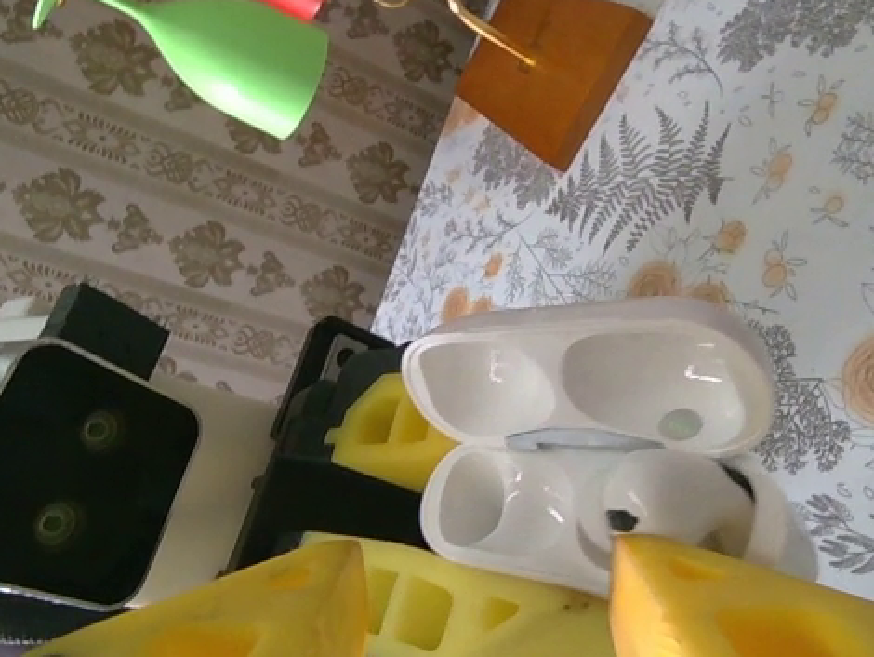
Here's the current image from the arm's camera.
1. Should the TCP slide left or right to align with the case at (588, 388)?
Right.
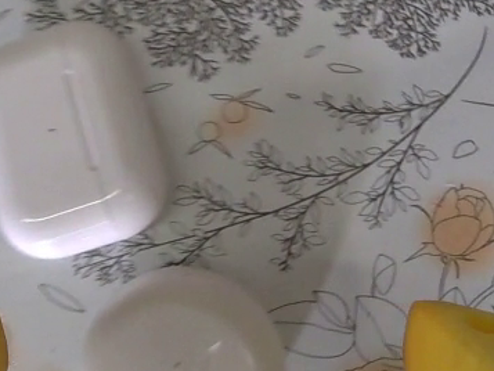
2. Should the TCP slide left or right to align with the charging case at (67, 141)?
Left.
